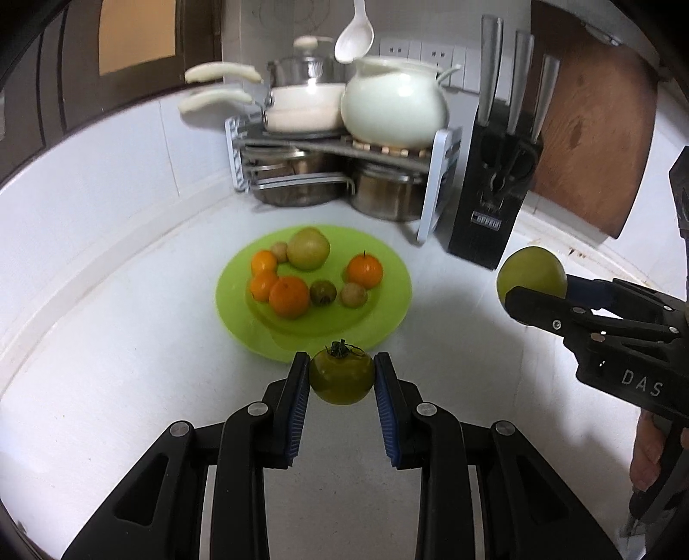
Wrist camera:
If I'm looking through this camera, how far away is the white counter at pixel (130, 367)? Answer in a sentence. The white counter at pixel (130, 367) is at a depth of 212 millimeters.
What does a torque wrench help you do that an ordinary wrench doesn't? It lets you tighten a bolt to a specific, measured torque.
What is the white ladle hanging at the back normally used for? Scooping and serving soup
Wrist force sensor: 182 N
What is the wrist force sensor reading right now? 182 N
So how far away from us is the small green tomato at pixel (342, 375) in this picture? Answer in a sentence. From where the picture was taken, the small green tomato at pixel (342, 375) is about 102 millimeters away.
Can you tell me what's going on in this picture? On a white kitchen counter, a black gripper holds a small green fruit in front of a green plate of round fruits, while a second gripper at the right holds a yellow-green one.
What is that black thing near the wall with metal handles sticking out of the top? It is a knife block with knives in it.
